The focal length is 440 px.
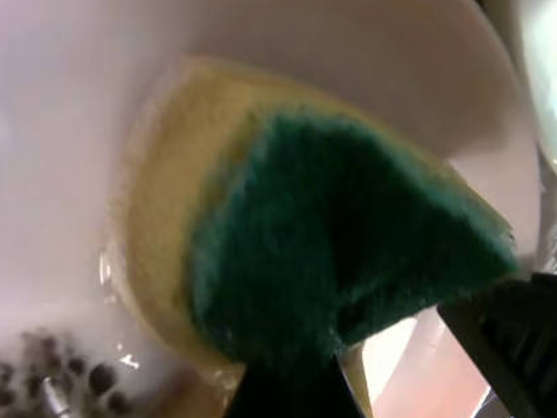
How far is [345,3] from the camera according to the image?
0.08m

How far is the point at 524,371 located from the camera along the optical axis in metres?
0.11

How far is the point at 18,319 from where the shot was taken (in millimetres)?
84

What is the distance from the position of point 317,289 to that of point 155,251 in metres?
0.03

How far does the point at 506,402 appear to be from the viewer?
109 mm

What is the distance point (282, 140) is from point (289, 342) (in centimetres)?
3.7

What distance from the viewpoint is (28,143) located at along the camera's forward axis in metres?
0.07

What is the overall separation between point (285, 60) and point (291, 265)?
0.133 feet

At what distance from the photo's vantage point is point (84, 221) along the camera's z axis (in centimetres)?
8.3

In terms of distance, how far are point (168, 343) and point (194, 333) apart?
11 mm

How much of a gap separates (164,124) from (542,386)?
106 mm

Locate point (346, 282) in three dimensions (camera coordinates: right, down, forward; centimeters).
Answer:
(1.3, 1.4, 8.5)

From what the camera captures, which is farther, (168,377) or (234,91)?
(168,377)

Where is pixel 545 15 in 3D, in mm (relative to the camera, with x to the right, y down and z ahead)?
(67, -49, 104)

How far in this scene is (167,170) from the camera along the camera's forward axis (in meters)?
0.08

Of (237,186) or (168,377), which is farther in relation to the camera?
(168,377)

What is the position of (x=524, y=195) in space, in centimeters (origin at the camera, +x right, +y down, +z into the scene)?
(6.9, -0.4, 11.7)

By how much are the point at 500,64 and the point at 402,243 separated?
50mm

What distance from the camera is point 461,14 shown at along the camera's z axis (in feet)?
0.29

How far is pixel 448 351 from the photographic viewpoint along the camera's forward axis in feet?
0.47
